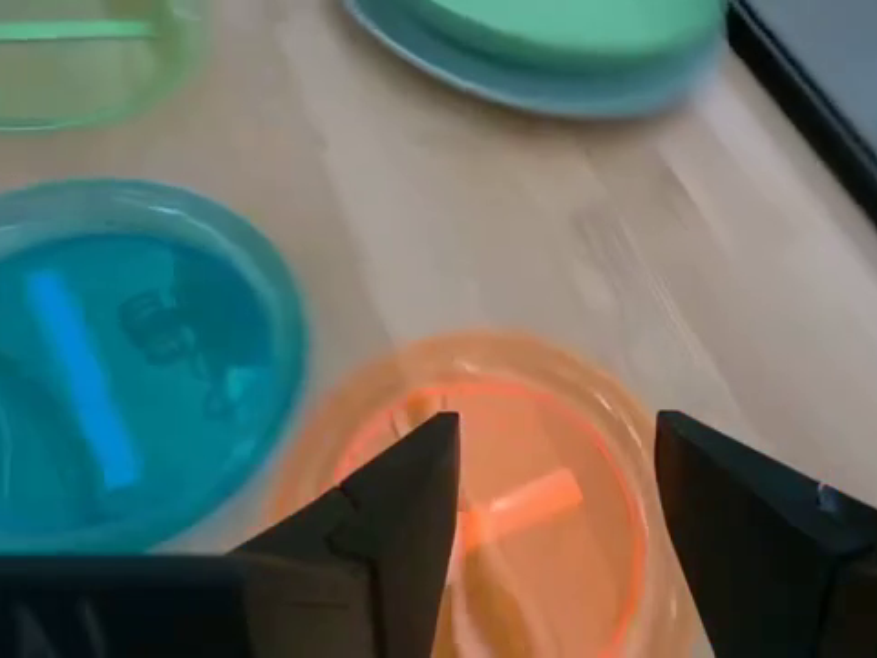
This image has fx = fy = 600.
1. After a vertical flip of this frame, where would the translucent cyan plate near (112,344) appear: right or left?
left
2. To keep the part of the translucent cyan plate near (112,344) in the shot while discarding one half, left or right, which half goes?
right
